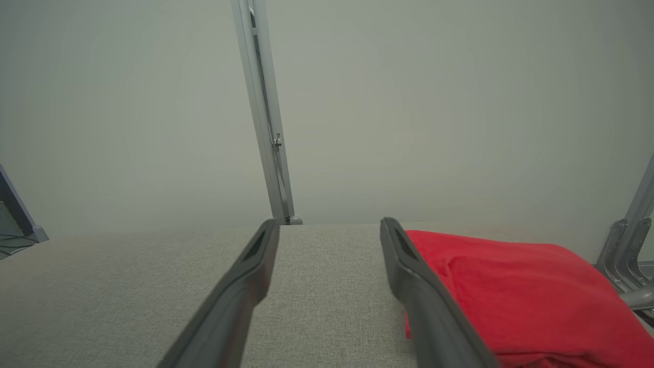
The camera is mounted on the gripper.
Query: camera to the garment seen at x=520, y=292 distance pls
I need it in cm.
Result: About 23.2 centimetres.
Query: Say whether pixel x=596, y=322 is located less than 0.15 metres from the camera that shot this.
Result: Nope.
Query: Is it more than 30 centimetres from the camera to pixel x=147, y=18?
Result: Yep.
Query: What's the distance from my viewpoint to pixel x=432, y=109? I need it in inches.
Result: About 25.3 inches.
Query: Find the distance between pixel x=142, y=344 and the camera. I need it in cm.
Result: About 26.4 centimetres.
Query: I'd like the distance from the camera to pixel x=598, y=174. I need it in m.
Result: About 0.647 metres.
